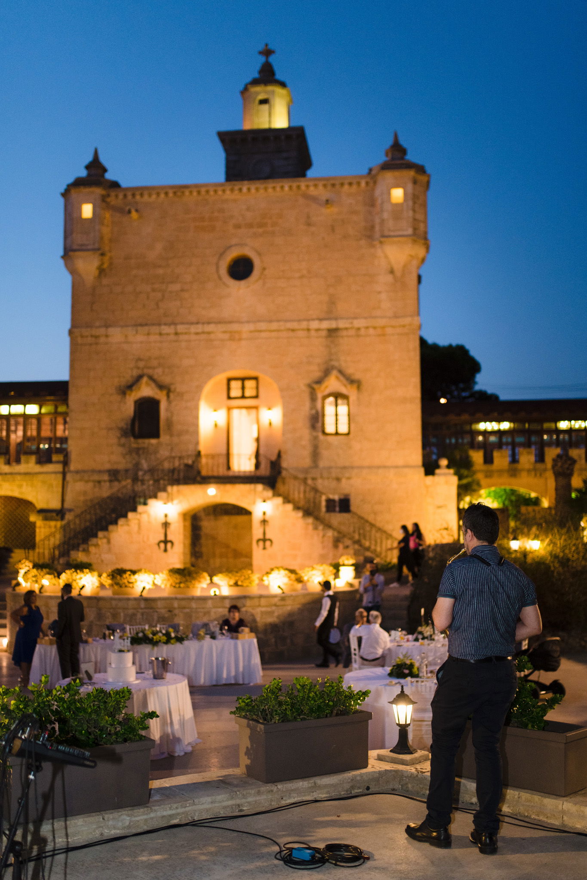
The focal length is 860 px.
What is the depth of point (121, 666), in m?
8.406
